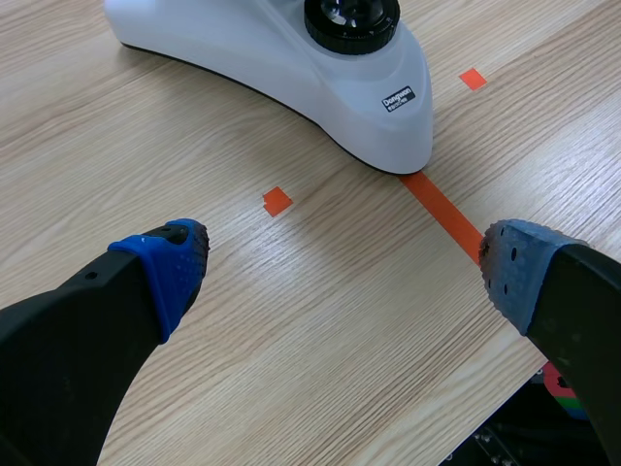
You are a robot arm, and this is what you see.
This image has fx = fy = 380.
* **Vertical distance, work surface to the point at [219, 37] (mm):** 57
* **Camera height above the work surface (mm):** 263
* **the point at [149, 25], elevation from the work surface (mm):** 45
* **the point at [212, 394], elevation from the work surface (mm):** 0
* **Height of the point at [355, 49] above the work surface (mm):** 78
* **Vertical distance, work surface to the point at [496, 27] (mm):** 0
